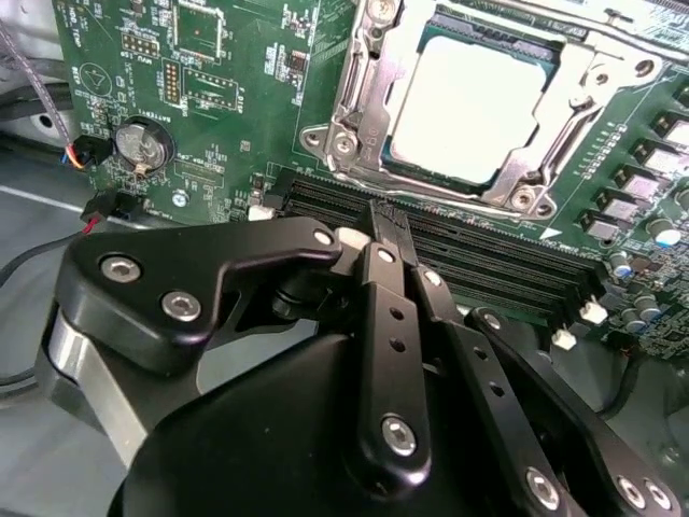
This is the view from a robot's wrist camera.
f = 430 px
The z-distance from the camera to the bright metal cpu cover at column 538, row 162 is 0.15 m.
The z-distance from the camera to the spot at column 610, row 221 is 0.16 m.
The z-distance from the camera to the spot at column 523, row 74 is 0.13 m.
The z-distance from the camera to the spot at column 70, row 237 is 0.18 m.
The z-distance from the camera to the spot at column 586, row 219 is 0.16 m.
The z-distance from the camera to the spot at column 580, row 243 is 0.18 m.
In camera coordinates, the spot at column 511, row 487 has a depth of 0.06 m.
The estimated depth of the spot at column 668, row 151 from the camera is 0.14 m.
